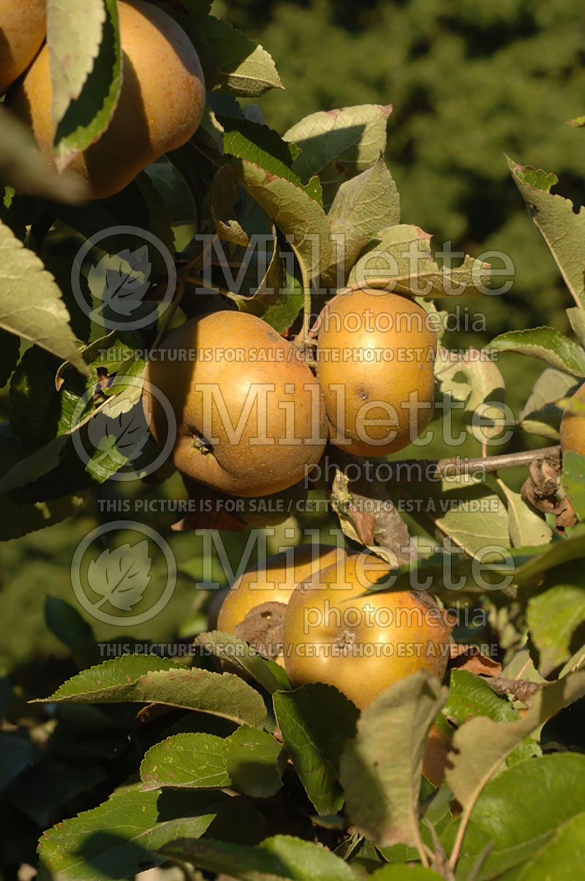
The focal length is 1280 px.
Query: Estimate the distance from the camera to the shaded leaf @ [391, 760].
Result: Approx. 39 centimeters
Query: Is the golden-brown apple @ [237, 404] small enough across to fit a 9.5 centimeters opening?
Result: Yep
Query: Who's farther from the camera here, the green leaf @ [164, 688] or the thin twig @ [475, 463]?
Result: The thin twig
